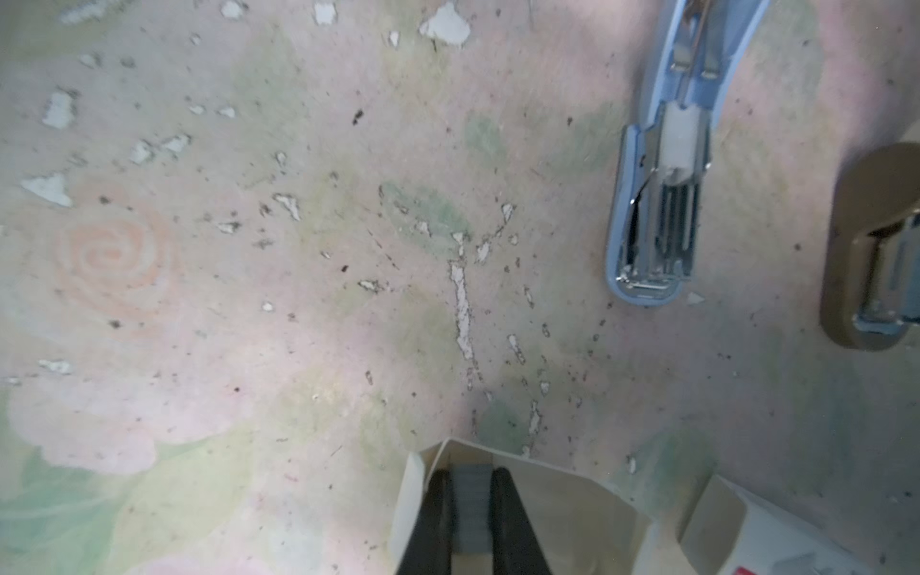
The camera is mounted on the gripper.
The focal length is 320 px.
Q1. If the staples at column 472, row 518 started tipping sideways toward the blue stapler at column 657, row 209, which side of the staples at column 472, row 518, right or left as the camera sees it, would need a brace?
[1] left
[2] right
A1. [2]

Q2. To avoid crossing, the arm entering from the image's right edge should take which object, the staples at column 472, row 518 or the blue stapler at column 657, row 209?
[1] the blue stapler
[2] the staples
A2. [1]

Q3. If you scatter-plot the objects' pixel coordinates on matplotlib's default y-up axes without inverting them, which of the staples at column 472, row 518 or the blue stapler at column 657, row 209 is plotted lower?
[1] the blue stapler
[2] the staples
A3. [1]

